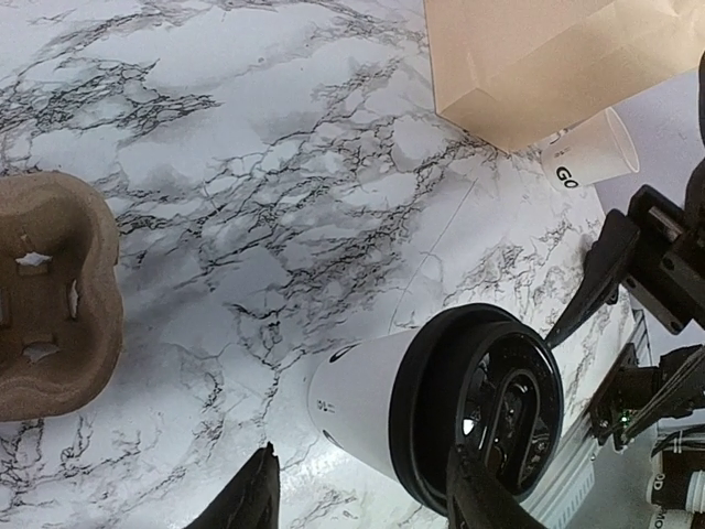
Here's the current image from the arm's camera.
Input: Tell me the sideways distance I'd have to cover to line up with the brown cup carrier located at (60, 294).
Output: Left: 15.5 cm.
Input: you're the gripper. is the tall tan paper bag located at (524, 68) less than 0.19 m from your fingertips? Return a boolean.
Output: False
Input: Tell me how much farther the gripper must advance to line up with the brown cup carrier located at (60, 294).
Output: Roughly 6.7 cm.
